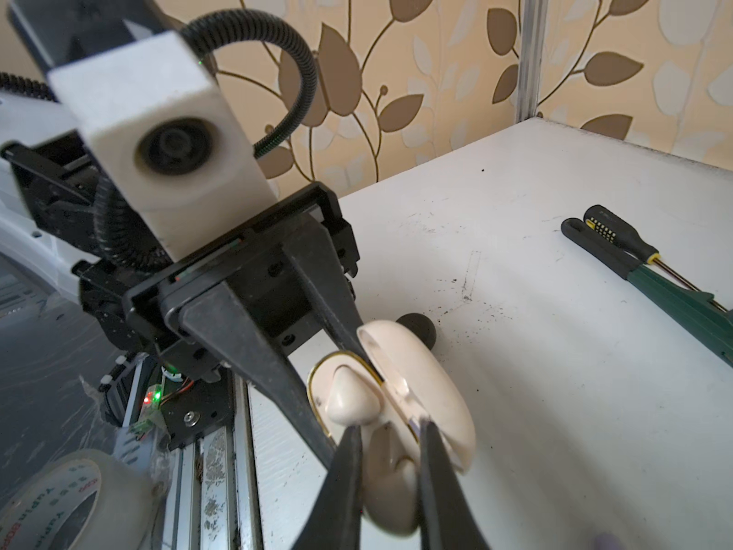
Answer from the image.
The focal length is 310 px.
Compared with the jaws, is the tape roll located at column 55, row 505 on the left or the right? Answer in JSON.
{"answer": "left"}
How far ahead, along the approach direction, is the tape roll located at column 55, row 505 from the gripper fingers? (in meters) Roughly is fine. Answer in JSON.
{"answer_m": 0.09}
